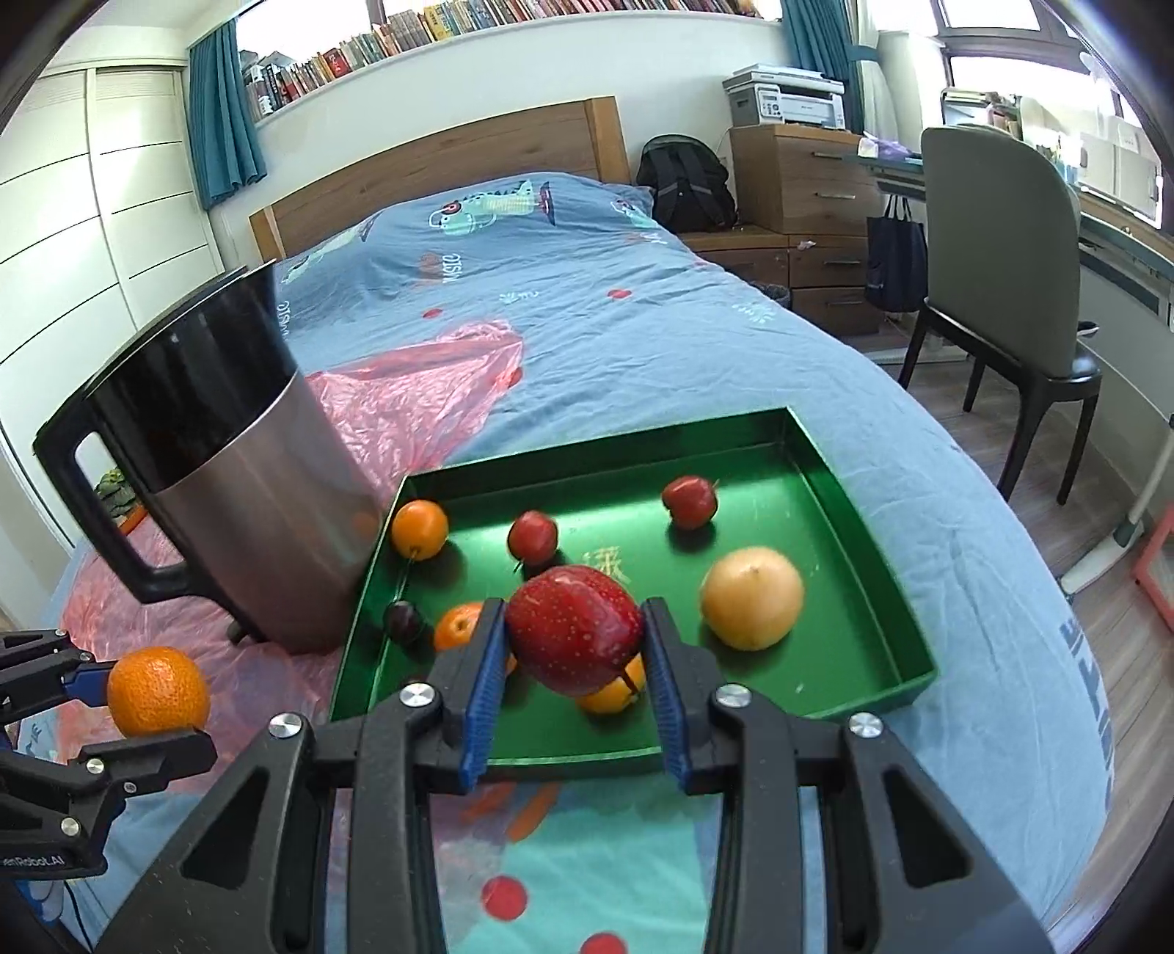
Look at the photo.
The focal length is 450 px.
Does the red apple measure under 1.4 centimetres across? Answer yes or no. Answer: no
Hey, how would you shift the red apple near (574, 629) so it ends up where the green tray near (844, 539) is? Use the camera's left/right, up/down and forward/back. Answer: 16.2 centimetres right, then 0.4 centimetres up, then 13.3 centimetres forward
